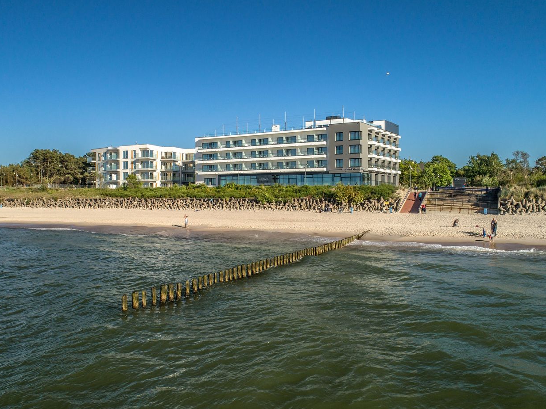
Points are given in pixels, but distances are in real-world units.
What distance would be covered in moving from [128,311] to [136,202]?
5626 centimetres

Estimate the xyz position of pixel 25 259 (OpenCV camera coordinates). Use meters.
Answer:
(-19.44, 4.31, 29.60)

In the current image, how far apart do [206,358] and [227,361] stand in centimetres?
81

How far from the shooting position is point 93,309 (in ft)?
60.2

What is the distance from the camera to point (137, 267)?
2671 cm

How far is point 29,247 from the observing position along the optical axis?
35.2 m

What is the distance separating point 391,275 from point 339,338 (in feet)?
33.3

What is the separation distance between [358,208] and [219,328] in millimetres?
41579

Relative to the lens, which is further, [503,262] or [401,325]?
[503,262]

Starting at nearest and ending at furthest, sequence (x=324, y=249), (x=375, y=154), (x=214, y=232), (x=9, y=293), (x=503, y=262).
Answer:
1. (x=9, y=293)
2. (x=503, y=262)
3. (x=324, y=249)
4. (x=214, y=232)
5. (x=375, y=154)

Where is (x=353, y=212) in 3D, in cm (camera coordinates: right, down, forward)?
(1131, 112, 5308)

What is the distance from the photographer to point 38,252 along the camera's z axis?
3273 cm

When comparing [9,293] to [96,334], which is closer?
[96,334]

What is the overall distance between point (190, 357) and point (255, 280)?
10260 mm

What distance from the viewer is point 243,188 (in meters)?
68.9

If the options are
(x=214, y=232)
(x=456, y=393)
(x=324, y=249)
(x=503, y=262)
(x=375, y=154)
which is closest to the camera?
(x=456, y=393)

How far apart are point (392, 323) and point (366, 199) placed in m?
40.4

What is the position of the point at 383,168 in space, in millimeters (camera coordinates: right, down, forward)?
(21995, -7244, 75461)

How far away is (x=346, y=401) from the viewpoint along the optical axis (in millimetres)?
11004

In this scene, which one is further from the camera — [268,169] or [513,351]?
[268,169]

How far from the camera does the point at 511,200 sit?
45.8m

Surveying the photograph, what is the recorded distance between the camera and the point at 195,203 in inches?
2596

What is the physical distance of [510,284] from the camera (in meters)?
21.5
